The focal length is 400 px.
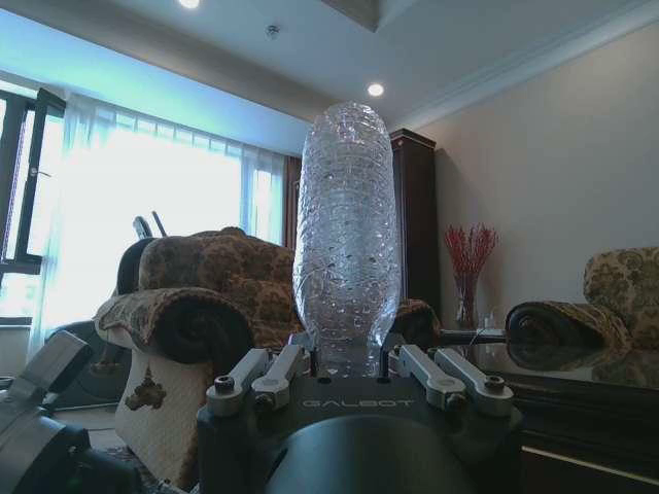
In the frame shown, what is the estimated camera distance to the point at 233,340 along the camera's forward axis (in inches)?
47.77

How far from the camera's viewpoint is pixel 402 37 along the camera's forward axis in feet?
9.238

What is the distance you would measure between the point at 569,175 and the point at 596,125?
0.334 m

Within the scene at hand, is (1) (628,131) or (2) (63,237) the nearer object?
(1) (628,131)

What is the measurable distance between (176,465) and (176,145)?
10.768 ft

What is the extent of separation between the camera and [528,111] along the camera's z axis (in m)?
2.858

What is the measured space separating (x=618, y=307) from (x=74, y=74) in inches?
152.20

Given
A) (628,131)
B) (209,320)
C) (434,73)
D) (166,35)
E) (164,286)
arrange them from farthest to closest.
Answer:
1. (434,73)
2. (166,35)
3. (628,131)
4. (164,286)
5. (209,320)

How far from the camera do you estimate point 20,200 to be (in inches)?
118.54

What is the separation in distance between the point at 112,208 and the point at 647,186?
149.47 inches

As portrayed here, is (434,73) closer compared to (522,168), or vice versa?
(522,168)

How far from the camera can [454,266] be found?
295.8 centimetres

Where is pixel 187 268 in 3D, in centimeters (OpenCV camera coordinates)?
(-59.9, 8.0, 177.1)

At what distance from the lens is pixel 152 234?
2929 millimetres

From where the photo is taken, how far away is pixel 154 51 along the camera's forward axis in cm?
283.0

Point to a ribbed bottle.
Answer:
(349, 237)

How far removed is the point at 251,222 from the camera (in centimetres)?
419.9

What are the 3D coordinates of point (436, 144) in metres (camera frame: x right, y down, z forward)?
(0.971, -0.915, 3.491)
